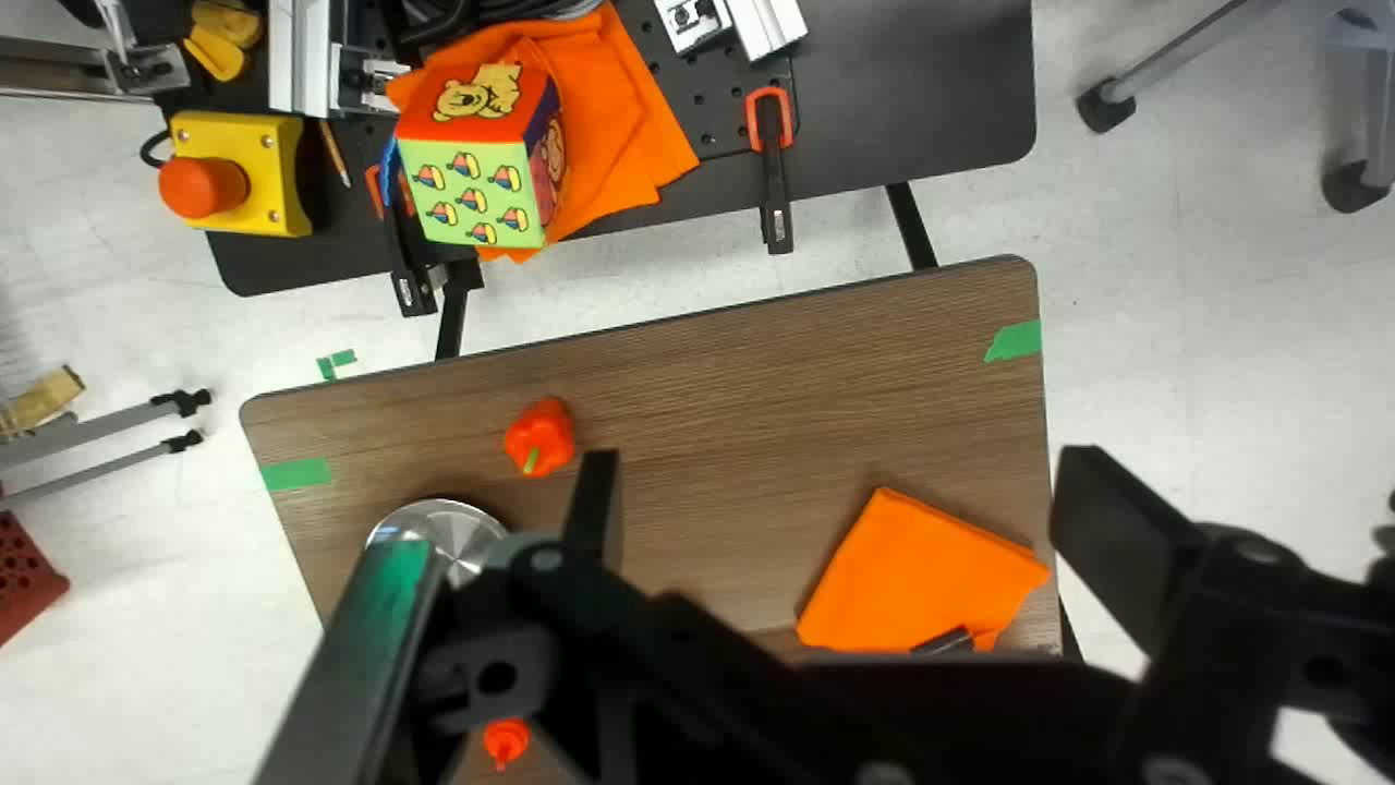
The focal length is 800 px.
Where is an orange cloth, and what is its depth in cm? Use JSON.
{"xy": [906, 577], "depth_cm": 65.6}
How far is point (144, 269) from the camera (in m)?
1.368
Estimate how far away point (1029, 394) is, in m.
0.607
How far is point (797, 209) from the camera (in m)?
1.254
